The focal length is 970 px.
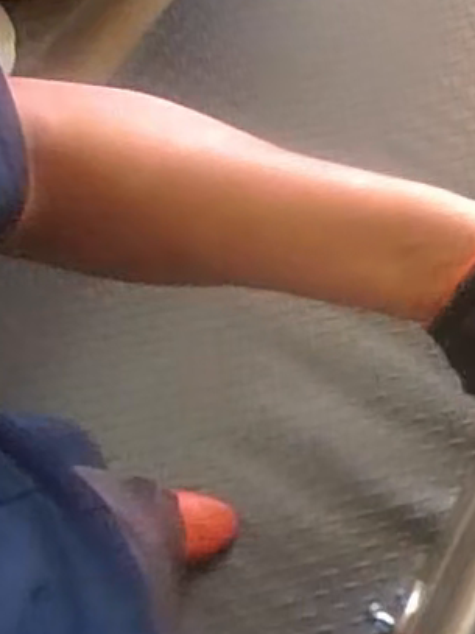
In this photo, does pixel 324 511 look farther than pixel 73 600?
Yes

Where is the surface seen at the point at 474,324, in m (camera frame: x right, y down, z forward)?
(0.106, 0.004, 0.434)

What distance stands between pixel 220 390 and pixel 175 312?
5.47 inches

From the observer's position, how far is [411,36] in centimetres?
160.3

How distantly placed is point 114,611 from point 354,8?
4.613ft

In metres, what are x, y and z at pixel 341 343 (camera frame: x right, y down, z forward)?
(0.156, 0.038, 1.463)

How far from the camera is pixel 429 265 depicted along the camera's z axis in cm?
43.9

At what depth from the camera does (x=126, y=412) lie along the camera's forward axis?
145.1 cm

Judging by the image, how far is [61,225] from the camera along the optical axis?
1.483 feet

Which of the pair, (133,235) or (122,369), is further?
(122,369)

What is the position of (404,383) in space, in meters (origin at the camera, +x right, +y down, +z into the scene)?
(0.244, 0.097, 1.437)

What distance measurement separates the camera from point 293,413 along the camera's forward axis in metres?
1.425

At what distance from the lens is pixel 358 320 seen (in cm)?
146.6

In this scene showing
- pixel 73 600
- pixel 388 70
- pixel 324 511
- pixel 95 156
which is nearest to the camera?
pixel 73 600

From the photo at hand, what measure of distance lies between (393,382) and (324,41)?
608 millimetres

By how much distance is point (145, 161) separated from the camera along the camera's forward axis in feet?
1.418

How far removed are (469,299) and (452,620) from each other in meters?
0.234

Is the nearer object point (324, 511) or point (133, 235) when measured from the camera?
point (133, 235)

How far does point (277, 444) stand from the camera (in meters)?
1.414

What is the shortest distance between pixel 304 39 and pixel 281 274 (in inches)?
50.43

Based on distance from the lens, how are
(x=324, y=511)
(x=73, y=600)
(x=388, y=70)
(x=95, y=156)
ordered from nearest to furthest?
(x=73, y=600) → (x=95, y=156) → (x=324, y=511) → (x=388, y=70)

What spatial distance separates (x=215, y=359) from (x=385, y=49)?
1.972ft

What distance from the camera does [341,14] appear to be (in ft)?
5.371
